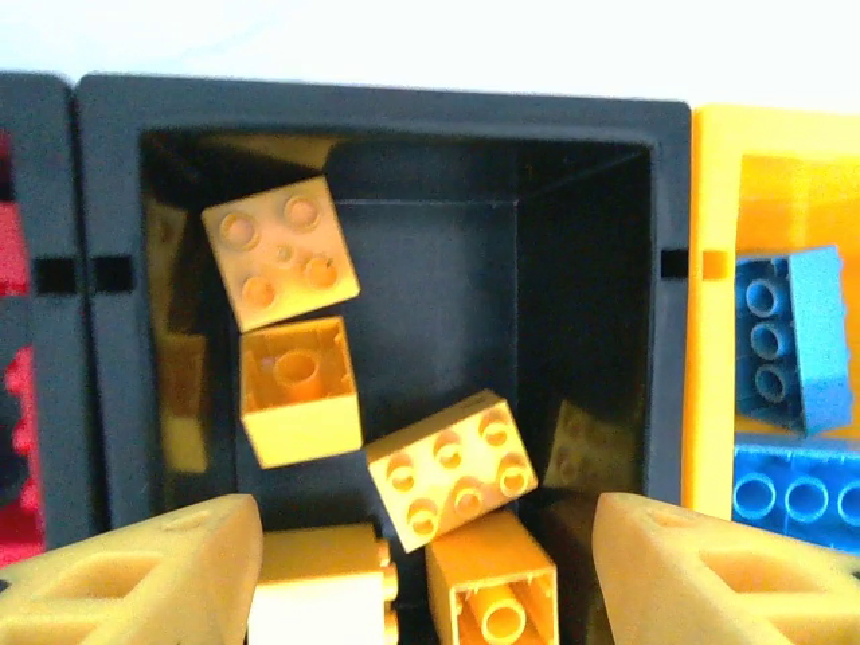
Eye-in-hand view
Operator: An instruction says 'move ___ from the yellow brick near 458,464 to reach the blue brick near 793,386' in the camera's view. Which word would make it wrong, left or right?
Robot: left
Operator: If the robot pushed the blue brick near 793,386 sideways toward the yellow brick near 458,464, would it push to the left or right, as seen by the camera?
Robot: left
